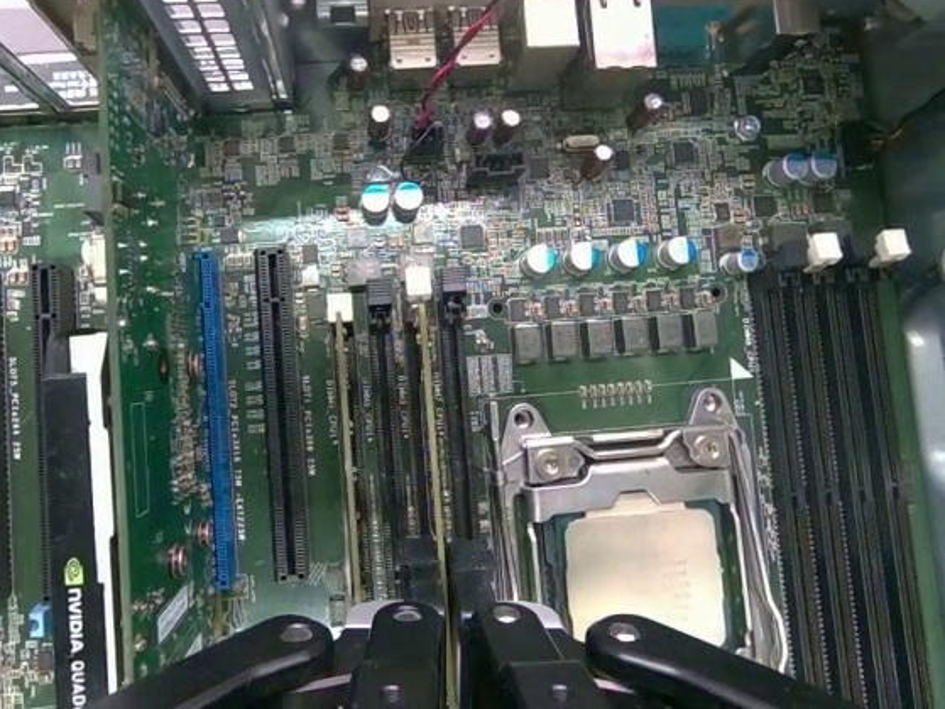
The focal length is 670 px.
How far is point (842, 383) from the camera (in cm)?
19.5
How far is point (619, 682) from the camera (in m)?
0.101
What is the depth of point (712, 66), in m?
0.205
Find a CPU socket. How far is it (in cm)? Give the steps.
Position in the image: (631, 540)
Opposite edges: (498, 547), (759, 527)
Size in the image = sqrt((759 - 498)^2 + (547 - 527)^2) = 262 px
True size ≈ 7.5 cm
Depth = focal length * true size / size in the image = 670 * 7.5 / 262 = 19.2 cm
